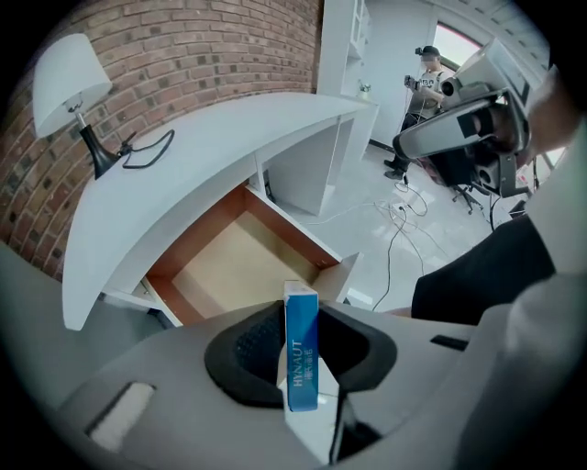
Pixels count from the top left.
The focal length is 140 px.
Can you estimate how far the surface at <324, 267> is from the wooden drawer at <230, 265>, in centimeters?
23
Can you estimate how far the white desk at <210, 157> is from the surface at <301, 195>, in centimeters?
89
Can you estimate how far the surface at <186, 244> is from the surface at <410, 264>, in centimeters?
131
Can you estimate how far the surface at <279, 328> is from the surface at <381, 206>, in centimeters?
140
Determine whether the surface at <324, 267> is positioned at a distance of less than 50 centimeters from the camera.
yes
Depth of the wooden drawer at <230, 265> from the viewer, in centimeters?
31
